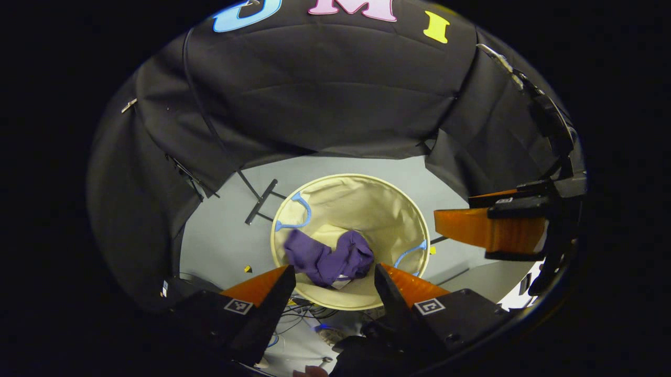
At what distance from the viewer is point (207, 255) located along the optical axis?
0.71 m

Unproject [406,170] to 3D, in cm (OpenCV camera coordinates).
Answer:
(48.1, -16.5, 106.0)

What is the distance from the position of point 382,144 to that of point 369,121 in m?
0.20

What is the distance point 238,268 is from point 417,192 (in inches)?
47.32

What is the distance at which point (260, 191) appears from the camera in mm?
939

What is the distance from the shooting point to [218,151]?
729 mm

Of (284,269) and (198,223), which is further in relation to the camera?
(198,223)

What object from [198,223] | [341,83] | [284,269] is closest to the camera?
[284,269]

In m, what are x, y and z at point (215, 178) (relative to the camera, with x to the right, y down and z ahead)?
(-0.779, -0.104, 0.886)

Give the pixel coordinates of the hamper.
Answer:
(367, 191)

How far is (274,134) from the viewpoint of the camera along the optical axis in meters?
0.74

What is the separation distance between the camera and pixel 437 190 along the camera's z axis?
102.2 centimetres

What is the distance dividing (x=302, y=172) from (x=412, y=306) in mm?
999

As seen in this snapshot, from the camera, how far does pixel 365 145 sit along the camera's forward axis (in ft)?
2.82

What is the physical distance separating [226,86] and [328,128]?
1.727ft

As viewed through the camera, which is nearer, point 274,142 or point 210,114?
point 210,114

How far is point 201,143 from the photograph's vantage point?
63.1 cm

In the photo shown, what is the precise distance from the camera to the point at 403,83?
0.49m
